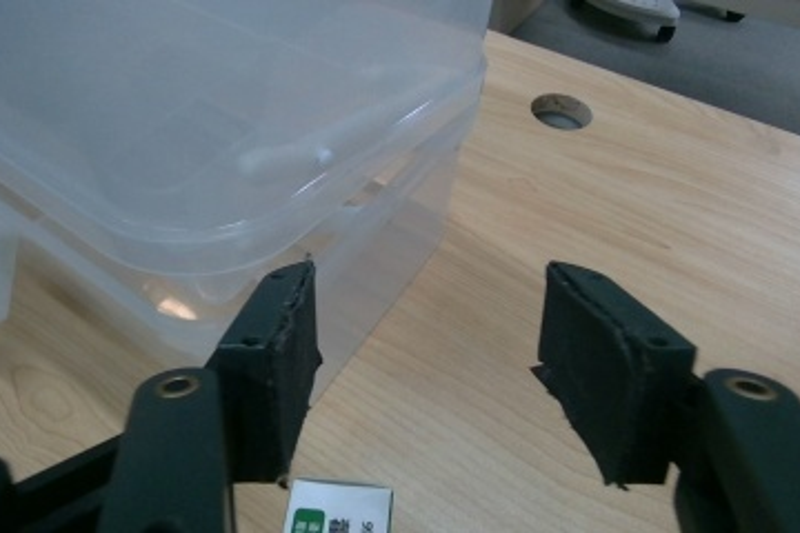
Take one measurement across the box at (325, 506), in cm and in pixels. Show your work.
True size ≈ 2.6 cm
Edge pixels: (289, 506), (389, 506)
Size in the image = 389 − 289 = 100 px
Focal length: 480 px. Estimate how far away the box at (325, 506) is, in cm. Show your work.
Distance = focal length × true size / size in the image = 480 × 2.6 / 100 = 12.5 cm
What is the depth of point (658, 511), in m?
0.21
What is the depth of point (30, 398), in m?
0.24
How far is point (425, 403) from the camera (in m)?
0.24
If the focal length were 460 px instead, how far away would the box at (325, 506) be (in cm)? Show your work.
Distance = focal length × true size / size in the image = 460 × 2.6 / 100 = 12.0 cm
